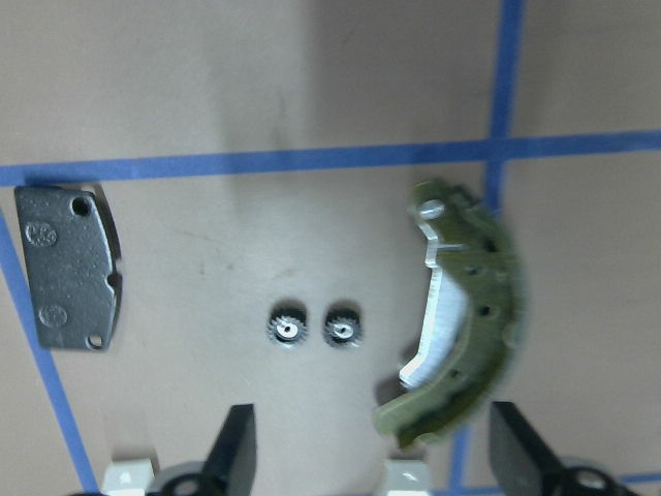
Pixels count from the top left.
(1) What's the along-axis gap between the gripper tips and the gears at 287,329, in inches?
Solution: 4 inches
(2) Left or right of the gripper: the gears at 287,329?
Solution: left
